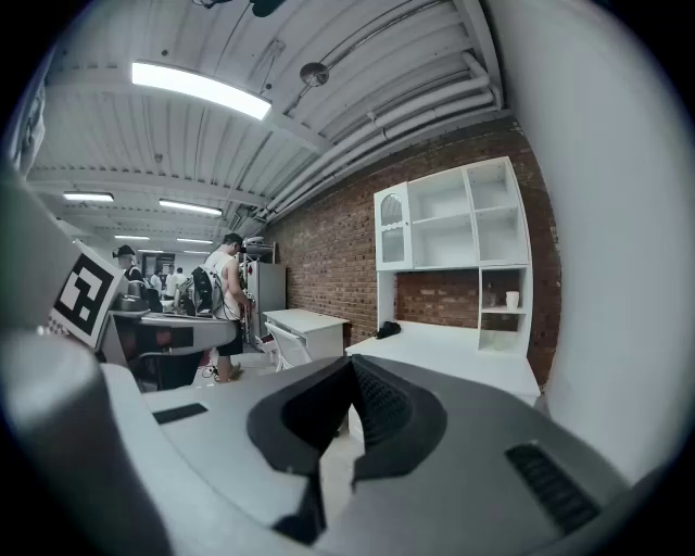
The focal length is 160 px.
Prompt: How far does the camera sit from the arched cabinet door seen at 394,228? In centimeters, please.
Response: 115.8 cm

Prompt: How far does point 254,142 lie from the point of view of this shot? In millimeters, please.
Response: 1539 mm

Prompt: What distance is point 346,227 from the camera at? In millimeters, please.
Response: 1930 mm

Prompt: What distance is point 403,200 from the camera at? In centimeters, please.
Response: 110.3 cm

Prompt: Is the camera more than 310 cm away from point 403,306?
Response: No

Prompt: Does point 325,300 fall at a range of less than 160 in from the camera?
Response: Yes

